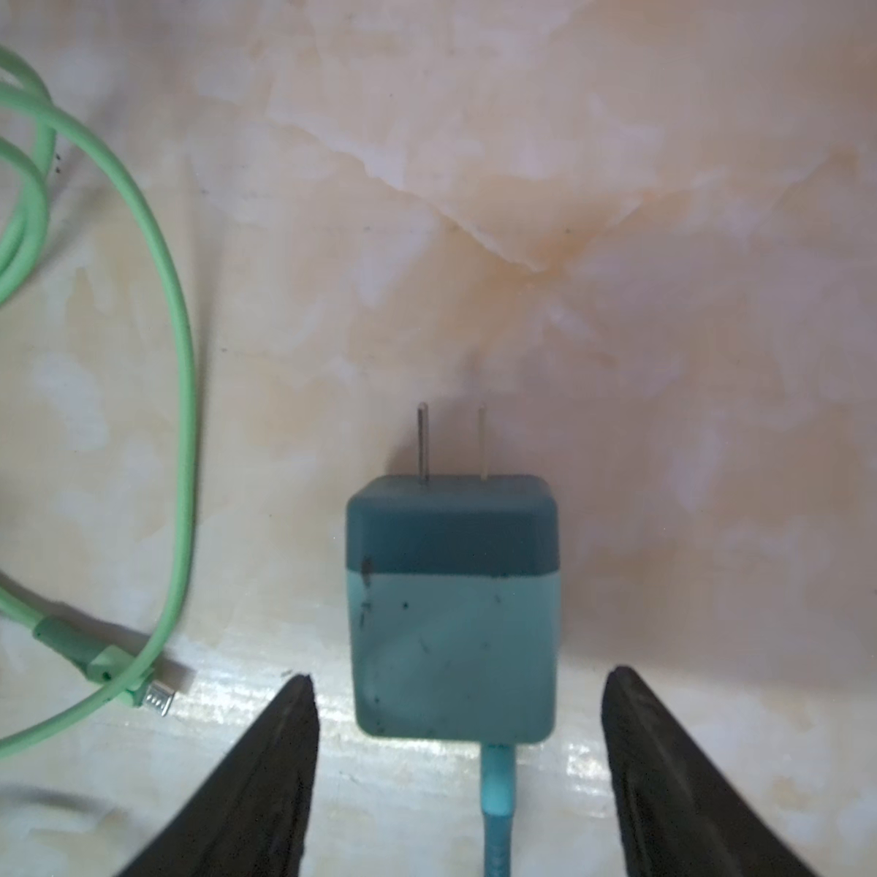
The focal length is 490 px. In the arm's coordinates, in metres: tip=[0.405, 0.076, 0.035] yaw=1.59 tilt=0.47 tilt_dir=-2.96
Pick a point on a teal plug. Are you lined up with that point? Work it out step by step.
Teal plug: pixel (452, 540)
Going straight down, the gripper lands at: (465, 698)
Offset right in the picture: about -0.002 m
Offset up in the picture: about 0.029 m
Picture right, in the arm's axes = (cos(yaw), sin(yaw)) = (cos(1.59), sin(1.59)) = (-0.019, 1.000)
Picture up, in the arm's axes = (-sin(yaw), cos(yaw)) = (-1.000, -0.019)
Move = offset right * picture right + offset up * picture up = -0.002 * (-0.019, 1.000) + 0.029 * (-1.000, -0.019) = (-0.029, -0.003) m
Goal = tip + move = (0.405, 0.076) + (-0.029, -0.003) = (0.376, 0.073) m
Length of the move = sqrt((-0.029)^2 + (-0.003)^2) = 0.029 m
Lined up (within 0.02 m)? 0.029 >= 0.02, so no
